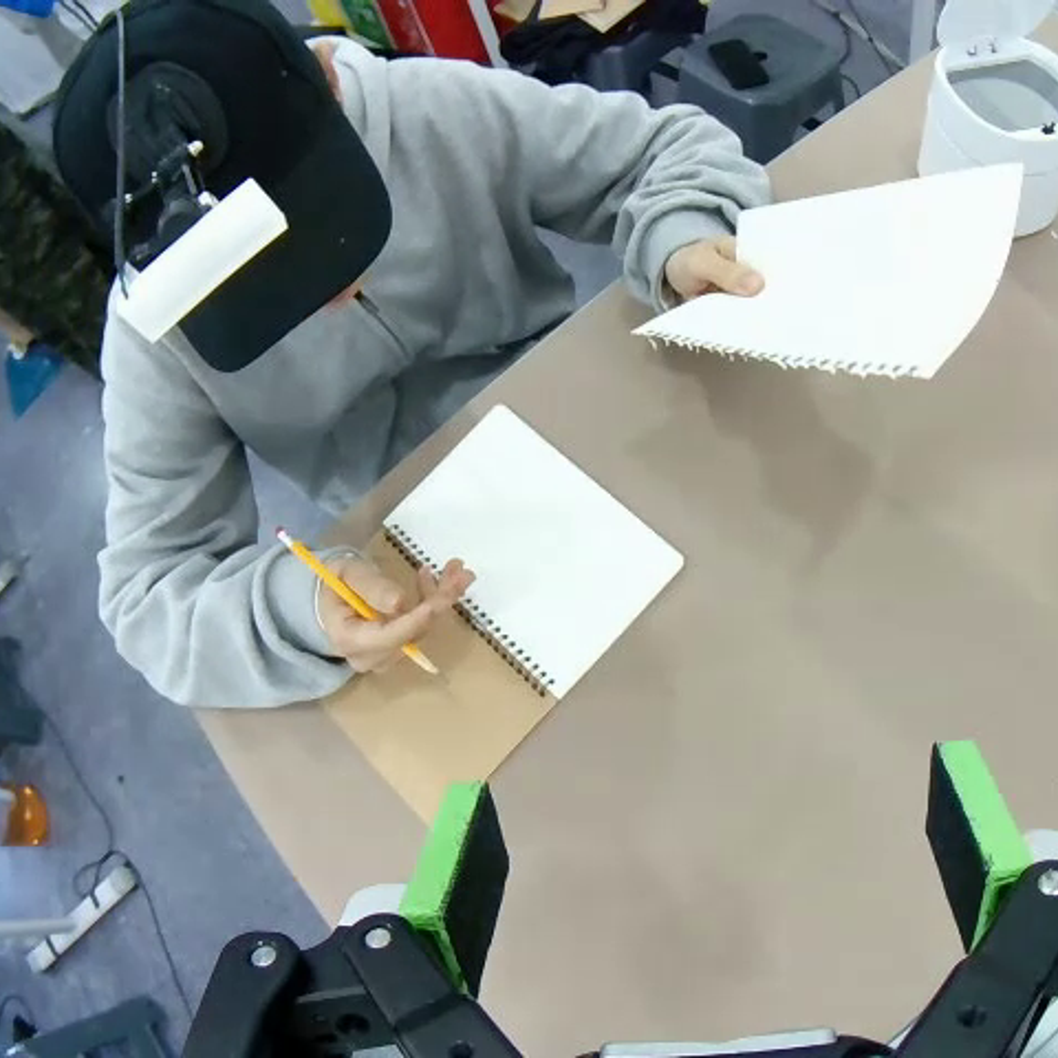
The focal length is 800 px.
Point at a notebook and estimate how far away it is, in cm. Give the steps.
Position in the image: (569, 567)
Endpoints: (352, 739), (594, 482)
Size in pixels = sqrt((594 - 352)^2 + (739 - 482)^2) = 353 px
Actual size: about 28.1 cm
Distance = focal length * actual size / size in pixels = 800 * 28.1 / 353 = 63.7 cm
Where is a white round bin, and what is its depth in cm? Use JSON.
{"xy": [1006, 100], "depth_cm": 61.4}
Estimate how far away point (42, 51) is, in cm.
214.2
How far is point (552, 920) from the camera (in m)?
0.532
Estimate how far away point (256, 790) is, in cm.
58.9
